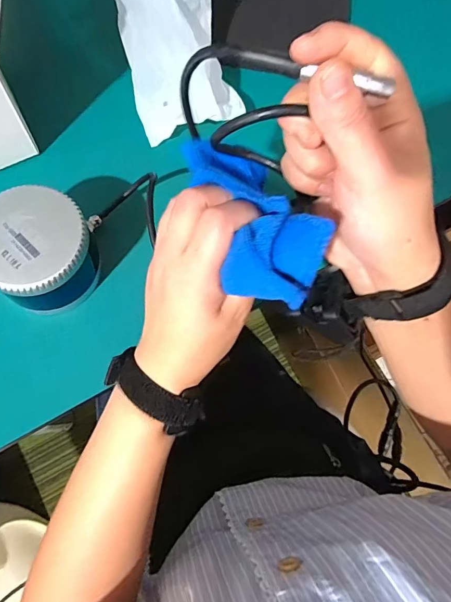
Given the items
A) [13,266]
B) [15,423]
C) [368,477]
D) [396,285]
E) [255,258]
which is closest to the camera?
[255,258]

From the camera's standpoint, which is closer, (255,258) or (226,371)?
(255,258)

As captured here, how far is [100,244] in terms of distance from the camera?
398 mm

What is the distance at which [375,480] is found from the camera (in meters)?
0.49

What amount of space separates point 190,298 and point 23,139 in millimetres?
306

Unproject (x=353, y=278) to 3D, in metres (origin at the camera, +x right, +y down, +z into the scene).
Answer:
(0.079, -0.016, 0.261)

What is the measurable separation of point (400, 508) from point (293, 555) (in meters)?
0.07

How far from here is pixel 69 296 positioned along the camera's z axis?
390mm

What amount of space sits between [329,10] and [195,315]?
0.47 meters

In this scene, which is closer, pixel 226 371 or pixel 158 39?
pixel 158 39

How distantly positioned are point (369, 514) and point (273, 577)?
2.81 inches

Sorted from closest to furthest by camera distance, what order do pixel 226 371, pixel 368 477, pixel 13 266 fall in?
pixel 13 266 < pixel 368 477 < pixel 226 371

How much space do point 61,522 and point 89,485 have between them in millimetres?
33

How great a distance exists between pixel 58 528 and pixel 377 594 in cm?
20.5

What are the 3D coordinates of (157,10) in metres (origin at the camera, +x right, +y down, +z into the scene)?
(-0.069, -0.295, 0.380)

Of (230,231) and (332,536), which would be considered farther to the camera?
(332,536)

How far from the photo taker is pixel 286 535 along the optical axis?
27.4cm

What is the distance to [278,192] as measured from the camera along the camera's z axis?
0.877ft

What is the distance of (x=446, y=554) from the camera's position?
22.6 cm

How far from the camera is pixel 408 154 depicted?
0.20 meters

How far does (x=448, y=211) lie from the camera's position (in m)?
1.05

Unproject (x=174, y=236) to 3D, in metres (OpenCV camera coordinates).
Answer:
(-0.032, -0.041, 0.244)

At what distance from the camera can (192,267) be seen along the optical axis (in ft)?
0.76
